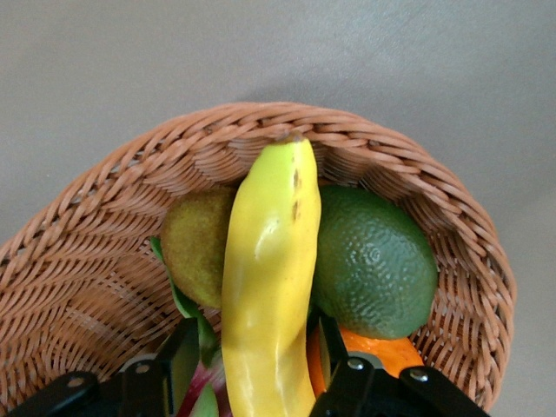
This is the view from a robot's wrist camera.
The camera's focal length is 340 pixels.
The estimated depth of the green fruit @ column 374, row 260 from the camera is 14.8 centimeters.
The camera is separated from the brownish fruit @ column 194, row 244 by 16.2 centimeters.
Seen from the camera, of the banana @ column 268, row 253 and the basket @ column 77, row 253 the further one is the basket.
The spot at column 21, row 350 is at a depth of 21.4 centimeters.
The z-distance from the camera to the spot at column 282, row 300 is 13.2 centimeters.
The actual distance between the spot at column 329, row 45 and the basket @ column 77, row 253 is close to 18.2 centimeters.
